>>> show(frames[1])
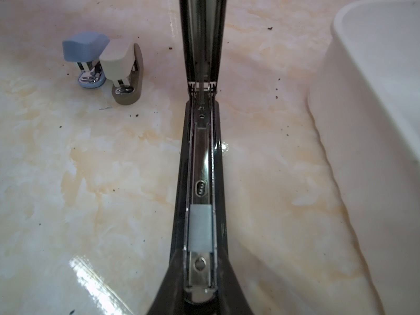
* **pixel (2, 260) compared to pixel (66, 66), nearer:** pixel (2, 260)
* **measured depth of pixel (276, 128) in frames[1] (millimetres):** 165
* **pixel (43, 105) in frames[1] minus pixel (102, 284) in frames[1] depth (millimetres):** 67
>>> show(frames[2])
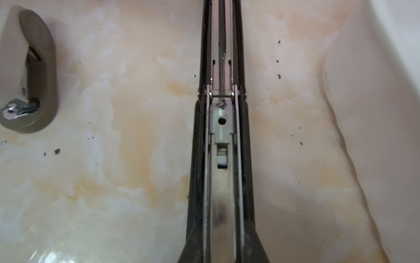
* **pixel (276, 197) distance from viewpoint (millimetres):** 117
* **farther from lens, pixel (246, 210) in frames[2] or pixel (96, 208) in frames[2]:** pixel (96, 208) in frames[2]
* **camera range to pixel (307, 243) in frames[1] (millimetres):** 120
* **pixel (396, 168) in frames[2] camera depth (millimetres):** 83
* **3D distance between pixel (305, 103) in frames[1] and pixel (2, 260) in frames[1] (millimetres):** 268
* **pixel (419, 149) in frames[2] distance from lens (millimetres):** 69
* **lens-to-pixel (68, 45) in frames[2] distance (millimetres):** 142
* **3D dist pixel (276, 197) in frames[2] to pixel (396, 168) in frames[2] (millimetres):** 56
